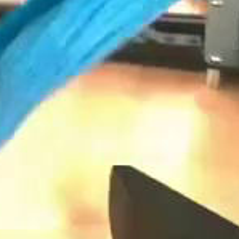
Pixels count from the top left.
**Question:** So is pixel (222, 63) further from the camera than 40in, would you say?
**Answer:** no

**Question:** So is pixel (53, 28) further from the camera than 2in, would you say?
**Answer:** yes

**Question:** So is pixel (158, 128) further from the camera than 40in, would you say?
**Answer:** no

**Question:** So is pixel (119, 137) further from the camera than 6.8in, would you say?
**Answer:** yes

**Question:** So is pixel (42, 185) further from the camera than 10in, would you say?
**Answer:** yes

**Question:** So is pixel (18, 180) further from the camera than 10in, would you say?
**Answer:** yes

